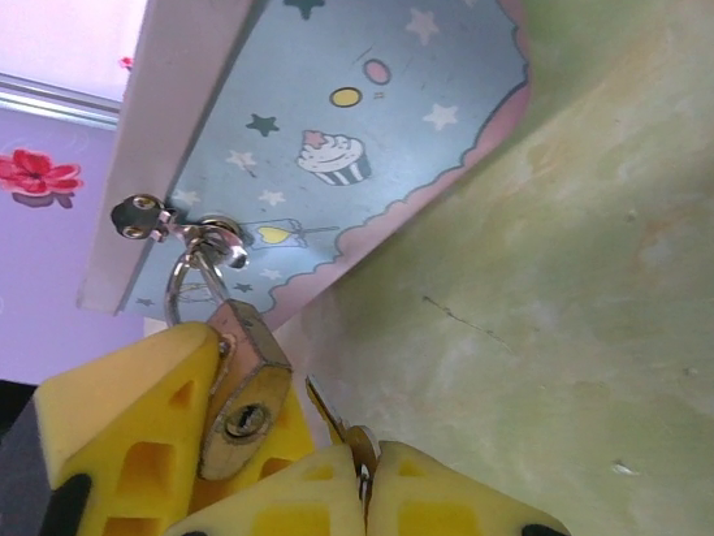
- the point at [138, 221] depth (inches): 5.5
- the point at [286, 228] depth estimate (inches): 5.7
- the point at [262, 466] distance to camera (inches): 4.2
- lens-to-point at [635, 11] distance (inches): 4.6
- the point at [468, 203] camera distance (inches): 6.3
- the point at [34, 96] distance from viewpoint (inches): 28.2
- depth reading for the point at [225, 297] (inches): 5.0
